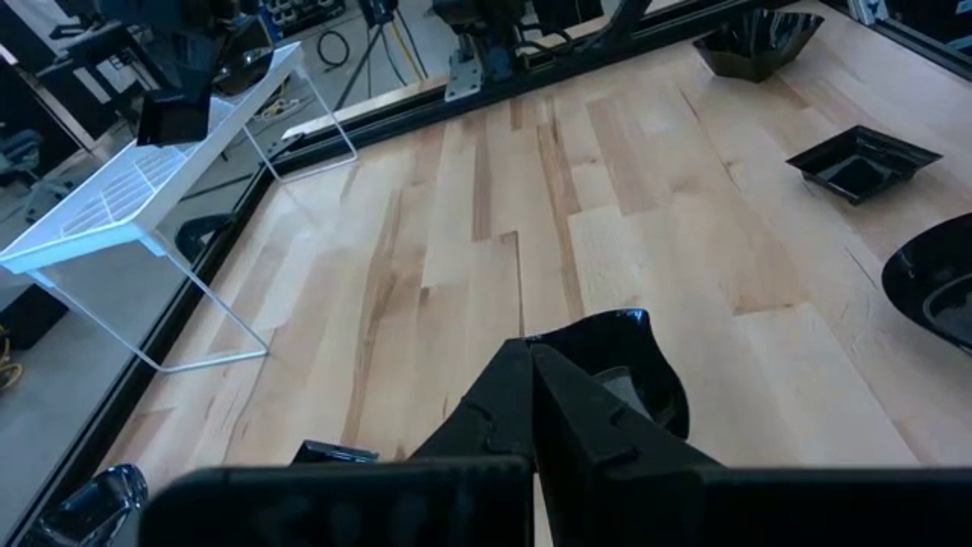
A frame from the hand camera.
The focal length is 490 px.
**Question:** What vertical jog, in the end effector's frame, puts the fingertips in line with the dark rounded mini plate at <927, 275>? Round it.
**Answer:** down by 3 cm

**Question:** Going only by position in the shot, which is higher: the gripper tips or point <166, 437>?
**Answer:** the gripper tips

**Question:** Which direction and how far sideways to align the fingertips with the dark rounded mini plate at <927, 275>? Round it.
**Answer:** right by 22 cm

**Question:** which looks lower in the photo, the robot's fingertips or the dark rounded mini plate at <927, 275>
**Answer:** the robot's fingertips

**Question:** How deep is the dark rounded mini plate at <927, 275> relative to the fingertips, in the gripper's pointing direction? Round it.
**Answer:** approximately 14 cm

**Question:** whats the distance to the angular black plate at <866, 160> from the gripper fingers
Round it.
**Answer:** approximately 37 cm

